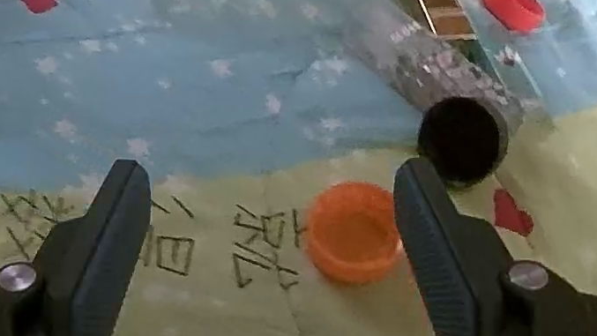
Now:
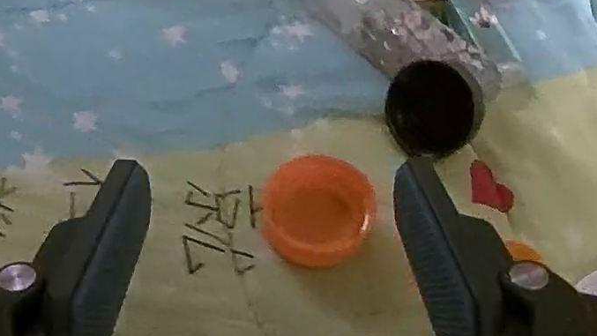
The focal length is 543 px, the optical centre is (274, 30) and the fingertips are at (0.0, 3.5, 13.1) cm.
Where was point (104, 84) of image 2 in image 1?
[154, 112]
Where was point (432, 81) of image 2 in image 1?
[462, 117]
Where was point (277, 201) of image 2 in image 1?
[319, 223]
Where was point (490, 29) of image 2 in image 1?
[514, 67]
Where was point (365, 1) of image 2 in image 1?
[400, 40]
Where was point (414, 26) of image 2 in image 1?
[445, 65]
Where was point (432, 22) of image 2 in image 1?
[461, 61]
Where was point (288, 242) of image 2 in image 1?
[330, 261]
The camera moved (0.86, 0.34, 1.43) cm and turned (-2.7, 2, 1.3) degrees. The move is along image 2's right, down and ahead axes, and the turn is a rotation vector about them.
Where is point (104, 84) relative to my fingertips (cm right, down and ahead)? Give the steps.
Same point in image 1: (154, 112)
Lens distortion: too large to triangulate
Depth by eye ≈ 17.7 cm
Right of the camera ≈ -5.8 cm
Down from the camera ≈ 1.8 cm
Offset = (right, down, depth) - fingertips = (-5.8, 1.8, 17.7) - (0.0, 3.5, 13.1) = (-5.8, -1.7, 4.6) cm
Between the fingers? no
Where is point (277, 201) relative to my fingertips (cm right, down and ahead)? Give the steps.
Same point in image 1: (319, 223)
Lens distortion: too large to triangulate
Depth by eye ≈ 13.8 cm
Right of the camera ≈ 0.1 cm
Down from the camera ≈ 4.5 cm
Offset = (right, down, depth) - fingertips = (0.1, 4.5, 13.8) - (0.0, 3.5, 13.1) = (0.1, 1.0, 0.7) cm
Between the fingers? maybe
